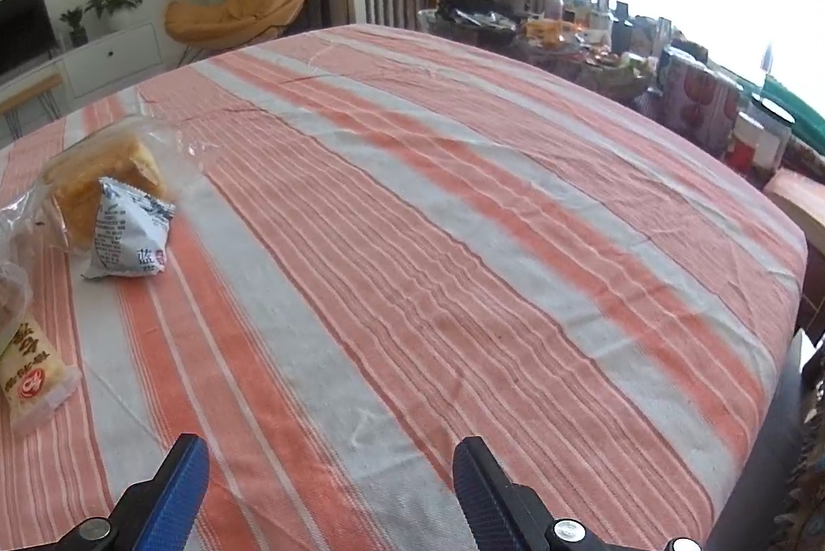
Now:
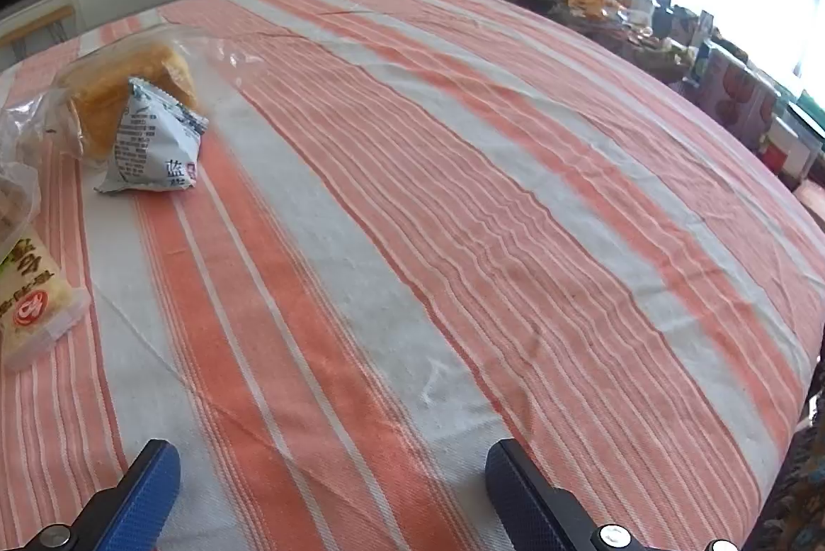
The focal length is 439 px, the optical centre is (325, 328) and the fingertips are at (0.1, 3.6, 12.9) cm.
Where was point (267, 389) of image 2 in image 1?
[223, 442]
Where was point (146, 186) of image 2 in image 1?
[123, 272]
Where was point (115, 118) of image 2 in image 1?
[92, 213]
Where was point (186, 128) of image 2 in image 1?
[154, 218]
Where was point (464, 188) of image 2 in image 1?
[399, 249]
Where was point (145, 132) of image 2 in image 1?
[117, 226]
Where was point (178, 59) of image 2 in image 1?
[145, 152]
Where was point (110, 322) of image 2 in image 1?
[98, 392]
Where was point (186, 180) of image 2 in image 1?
[156, 266]
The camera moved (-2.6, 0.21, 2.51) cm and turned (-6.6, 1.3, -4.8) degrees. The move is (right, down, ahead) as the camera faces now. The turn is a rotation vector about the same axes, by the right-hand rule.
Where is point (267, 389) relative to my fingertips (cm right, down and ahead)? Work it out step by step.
Match in image 1: (223, 442)
Lens distortion: too large to triangulate
Estimated depth: about 13.2 cm
Right of the camera = (x - centre x) * depth / focal length = (267 - 325) * 13.2 / 439 = -1.7 cm
Down from the camera = (y - centre y) * depth / focal length = (389 - 328) * 13.2 / 439 = 1.8 cm
From the fingertips = (right, down, depth) - fingertips = (-1.7, 1.8, 13.2) - (0.1, 3.6, 12.9) = (-1.8, -1.8, 0.3) cm
Between the fingers? maybe
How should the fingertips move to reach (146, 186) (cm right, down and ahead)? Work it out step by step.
Match in image 1: (123, 272)
Lens distortion: too large to triangulate
Estimated depth: about 18.0 cm
Right of the camera: about -8.1 cm
Down from the camera: about -6.5 cm
From the fingertips = (right, down, depth) - fingertips = (-8.1, -6.5, 18.0) - (0.1, 3.6, 12.9) = (-8.2, -10.1, 5.1) cm
Between the fingers? no
